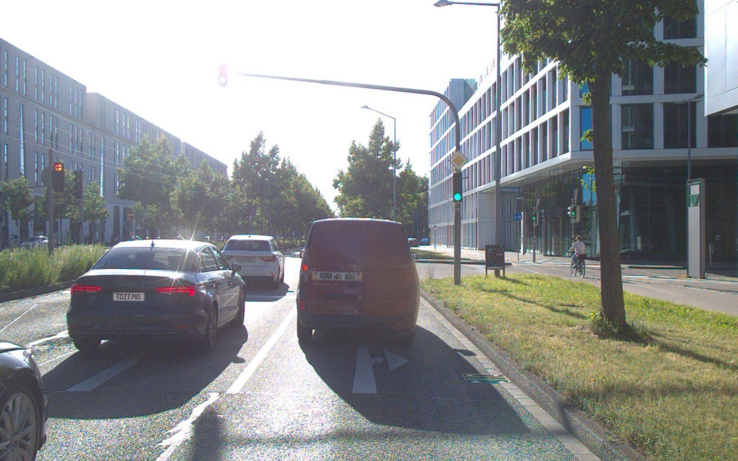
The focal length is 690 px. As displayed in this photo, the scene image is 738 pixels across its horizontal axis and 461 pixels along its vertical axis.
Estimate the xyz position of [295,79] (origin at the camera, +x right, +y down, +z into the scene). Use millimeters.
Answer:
(-2126, -4182, 19970)

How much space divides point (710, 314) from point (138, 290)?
39.5 ft

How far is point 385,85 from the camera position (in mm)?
20011

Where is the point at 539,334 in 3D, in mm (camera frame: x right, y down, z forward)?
(2415, 1403, 9713)

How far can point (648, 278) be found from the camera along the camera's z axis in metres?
28.3

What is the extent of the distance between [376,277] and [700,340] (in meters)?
5.00

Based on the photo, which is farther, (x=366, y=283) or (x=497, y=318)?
(x=497, y=318)

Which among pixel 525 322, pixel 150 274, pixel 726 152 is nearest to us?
pixel 150 274

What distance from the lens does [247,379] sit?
294 inches

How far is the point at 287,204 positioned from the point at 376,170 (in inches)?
555

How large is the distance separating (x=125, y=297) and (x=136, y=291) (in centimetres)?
25

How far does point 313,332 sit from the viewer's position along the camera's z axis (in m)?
10.7

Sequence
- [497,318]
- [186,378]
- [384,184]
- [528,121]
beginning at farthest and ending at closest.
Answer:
[384,184], [528,121], [497,318], [186,378]

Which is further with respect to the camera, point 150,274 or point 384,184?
point 384,184

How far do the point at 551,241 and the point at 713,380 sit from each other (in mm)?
49922

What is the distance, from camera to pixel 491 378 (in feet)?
25.8

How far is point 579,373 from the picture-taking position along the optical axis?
7.07m

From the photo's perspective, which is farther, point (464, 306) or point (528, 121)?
point (528, 121)

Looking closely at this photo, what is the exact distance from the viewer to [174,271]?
8363 millimetres

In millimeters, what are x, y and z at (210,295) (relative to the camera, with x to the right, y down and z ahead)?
(-2009, 785, 8717)

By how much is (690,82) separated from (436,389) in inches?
1739

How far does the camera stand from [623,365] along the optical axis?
7.63 m

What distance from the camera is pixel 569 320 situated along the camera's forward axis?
11718 mm
